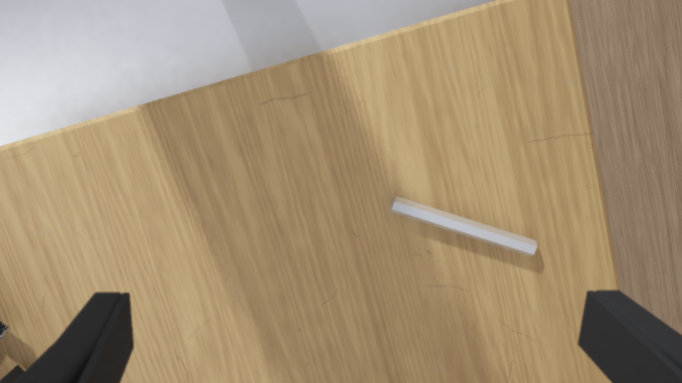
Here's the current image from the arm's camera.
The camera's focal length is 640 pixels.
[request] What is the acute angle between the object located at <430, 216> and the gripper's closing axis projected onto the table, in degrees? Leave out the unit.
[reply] 17
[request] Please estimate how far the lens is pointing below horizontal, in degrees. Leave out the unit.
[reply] 78
